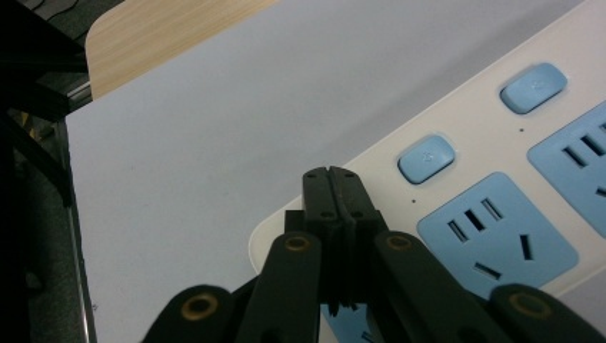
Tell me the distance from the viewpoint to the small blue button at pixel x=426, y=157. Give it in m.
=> 0.107 meters
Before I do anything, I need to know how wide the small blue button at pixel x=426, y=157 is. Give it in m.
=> 0.012 meters
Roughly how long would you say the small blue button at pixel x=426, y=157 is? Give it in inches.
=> 0.7 inches
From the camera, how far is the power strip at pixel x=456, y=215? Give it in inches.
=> 4.0 inches
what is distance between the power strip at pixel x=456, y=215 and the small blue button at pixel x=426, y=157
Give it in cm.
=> 2.1 centimeters
